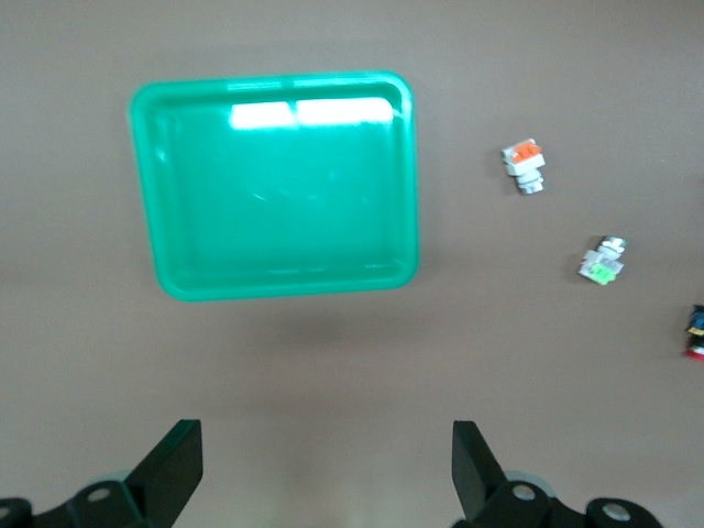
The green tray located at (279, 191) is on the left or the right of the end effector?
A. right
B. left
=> B
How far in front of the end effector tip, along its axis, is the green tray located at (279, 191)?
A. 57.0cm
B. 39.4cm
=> B
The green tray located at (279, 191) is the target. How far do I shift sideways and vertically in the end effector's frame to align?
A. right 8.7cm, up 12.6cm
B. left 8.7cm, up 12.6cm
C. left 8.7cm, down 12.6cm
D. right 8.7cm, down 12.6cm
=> B
